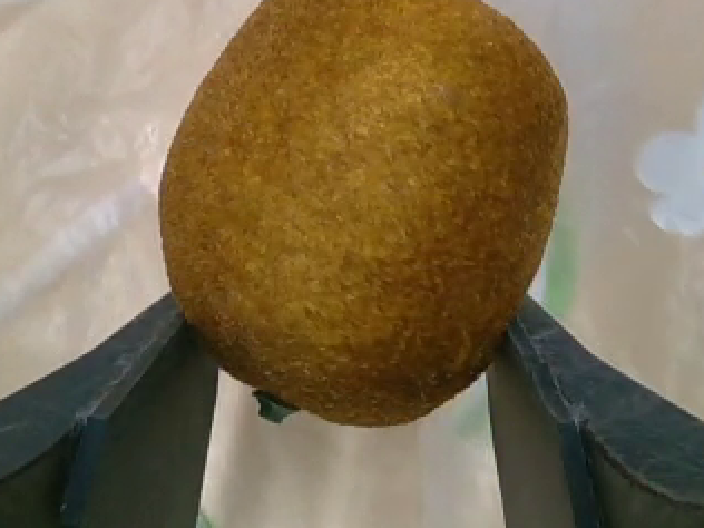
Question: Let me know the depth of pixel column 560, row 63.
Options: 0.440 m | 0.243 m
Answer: 0.243 m

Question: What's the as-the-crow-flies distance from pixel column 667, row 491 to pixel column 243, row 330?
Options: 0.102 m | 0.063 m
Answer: 0.063 m

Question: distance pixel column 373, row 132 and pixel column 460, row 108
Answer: 0.011 m.

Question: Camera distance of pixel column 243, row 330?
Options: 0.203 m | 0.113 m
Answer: 0.113 m

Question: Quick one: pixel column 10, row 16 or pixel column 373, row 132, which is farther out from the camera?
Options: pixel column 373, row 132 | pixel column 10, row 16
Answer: pixel column 10, row 16

